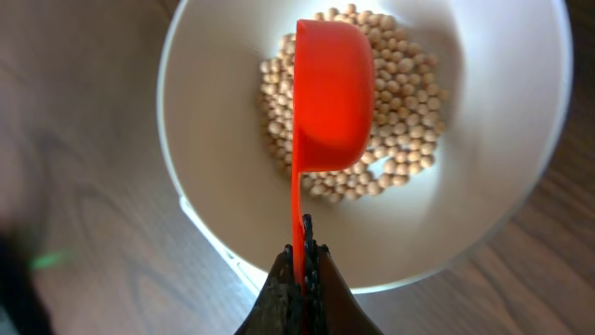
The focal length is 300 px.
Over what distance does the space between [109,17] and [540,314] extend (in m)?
0.444

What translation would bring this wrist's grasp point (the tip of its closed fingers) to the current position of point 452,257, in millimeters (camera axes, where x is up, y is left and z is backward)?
(3, -55, -10)

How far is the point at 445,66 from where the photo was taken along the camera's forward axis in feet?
0.516

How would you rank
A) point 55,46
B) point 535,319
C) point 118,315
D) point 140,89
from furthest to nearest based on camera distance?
point 55,46
point 118,315
point 140,89
point 535,319

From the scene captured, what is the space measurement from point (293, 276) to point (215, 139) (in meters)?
0.118

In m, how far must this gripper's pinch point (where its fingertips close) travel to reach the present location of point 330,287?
0.029

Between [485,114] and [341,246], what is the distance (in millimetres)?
90

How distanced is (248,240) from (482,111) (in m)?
0.125

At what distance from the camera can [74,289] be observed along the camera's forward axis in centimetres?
34.9

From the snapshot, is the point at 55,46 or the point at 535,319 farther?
the point at 55,46

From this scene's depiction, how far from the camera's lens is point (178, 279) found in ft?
0.943

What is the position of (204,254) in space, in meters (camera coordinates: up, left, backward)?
(-0.081, 0.083, -0.275)

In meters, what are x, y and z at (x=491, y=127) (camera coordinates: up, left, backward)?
(0.016, -0.085, -0.129)

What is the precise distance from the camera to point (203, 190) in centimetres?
15.6

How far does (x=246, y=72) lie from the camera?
188 mm

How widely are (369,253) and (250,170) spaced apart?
8.5cm

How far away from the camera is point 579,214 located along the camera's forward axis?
0.566 feet

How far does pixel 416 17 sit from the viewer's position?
15.5 cm

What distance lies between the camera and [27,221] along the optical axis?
15.05 inches

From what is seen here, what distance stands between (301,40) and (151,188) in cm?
24.7

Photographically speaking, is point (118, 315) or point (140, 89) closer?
point (140, 89)

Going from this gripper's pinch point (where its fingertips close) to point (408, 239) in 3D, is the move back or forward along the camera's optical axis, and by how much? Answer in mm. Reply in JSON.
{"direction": "forward", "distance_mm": 38}

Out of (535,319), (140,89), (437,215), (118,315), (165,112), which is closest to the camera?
(437,215)

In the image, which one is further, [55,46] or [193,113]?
[55,46]

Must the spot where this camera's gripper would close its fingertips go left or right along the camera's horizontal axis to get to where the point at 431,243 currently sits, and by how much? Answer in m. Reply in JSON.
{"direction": "right", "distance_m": 0.055}

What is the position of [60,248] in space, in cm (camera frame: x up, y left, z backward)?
(-9.9, 27.9, -35.7)

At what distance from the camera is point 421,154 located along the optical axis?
0.165 meters
